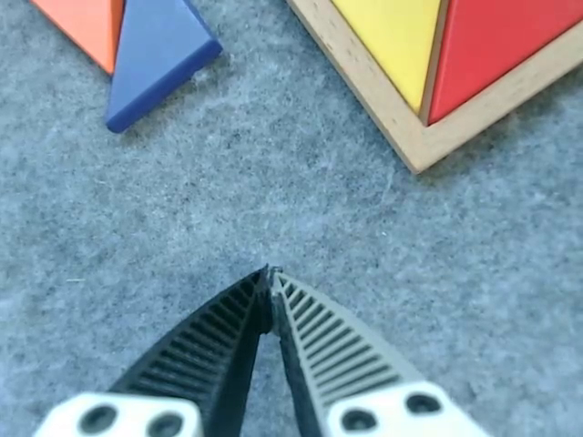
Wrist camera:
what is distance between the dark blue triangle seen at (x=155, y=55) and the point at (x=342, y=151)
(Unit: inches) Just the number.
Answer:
2.7
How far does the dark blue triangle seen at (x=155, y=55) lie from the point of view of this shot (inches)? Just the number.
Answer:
5.3
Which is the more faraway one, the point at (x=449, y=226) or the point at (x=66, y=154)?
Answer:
point at (x=66, y=154)
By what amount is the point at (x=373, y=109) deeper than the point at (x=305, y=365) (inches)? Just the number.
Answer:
1.4
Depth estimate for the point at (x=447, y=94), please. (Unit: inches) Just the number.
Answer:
4.6
